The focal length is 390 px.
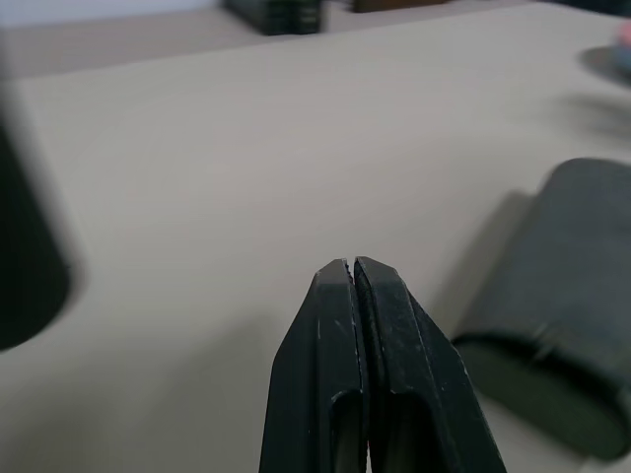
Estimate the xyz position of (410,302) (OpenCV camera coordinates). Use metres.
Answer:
(0.017, 0.012, 0.073)

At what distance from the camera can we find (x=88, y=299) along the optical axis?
17.2 cm

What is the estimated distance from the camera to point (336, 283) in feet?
0.252

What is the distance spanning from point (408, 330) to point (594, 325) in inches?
3.53

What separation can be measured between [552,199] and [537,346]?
96 millimetres

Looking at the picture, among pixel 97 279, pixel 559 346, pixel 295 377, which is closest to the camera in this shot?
pixel 295 377

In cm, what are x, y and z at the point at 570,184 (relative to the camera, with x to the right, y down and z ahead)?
(12.5, -2.6, 19.1)

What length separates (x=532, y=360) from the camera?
116 millimetres

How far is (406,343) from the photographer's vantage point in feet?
0.209

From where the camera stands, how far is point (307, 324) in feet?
0.229

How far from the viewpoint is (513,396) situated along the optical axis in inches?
5.16

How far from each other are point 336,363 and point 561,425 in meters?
0.109

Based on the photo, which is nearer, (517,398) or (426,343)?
(426,343)

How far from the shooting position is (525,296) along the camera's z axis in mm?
131

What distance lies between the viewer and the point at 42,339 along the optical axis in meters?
0.156

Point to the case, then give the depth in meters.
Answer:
(551, 325), 0.120 meters

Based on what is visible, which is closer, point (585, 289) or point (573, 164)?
point (585, 289)

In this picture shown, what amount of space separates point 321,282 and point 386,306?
14mm
